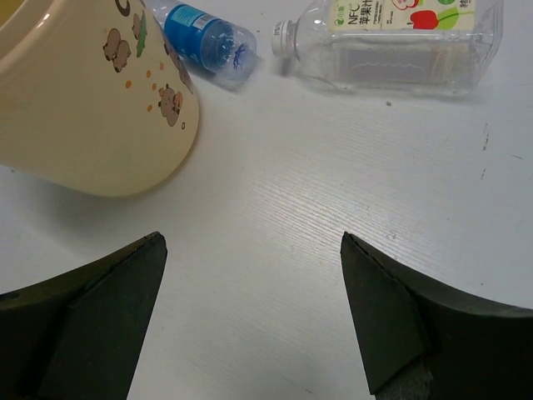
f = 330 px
Please estimate how far the white-yellow label at (348, 14) lies ahead of the gripper tips along its pointing axis.
a. 11 inches b. 5 inches c. 24 inches d. 2 inches
=> a
Still short of the blue bottle at (221, 46) after the jaws advance 16 inches straight ahead?
a. Yes b. No
=> b
hmm, the blue bottle at (221, 46)... left of my hand or right?
a. left b. right
=> a
